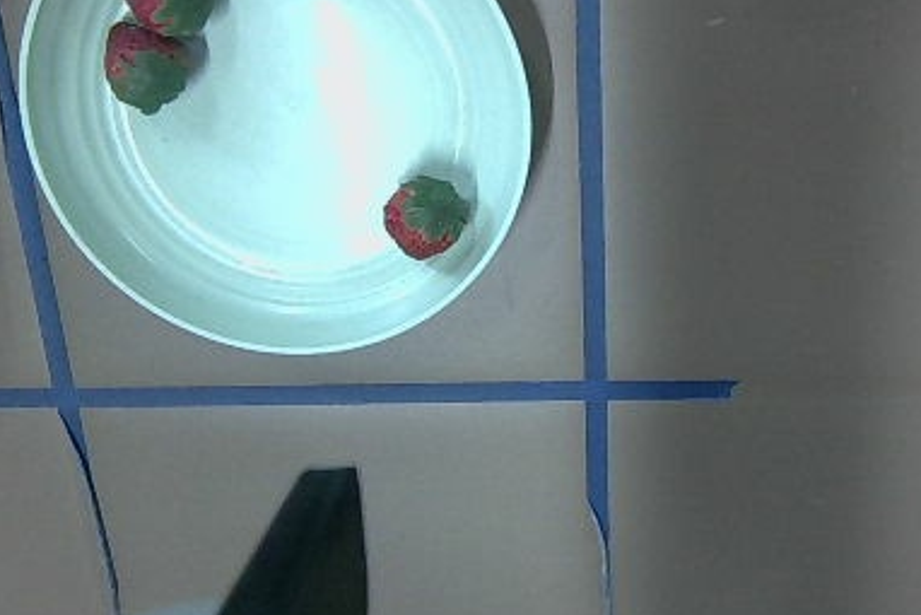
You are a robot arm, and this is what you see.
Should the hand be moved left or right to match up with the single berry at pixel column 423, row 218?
left
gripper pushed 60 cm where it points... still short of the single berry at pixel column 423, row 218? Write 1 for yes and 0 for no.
0
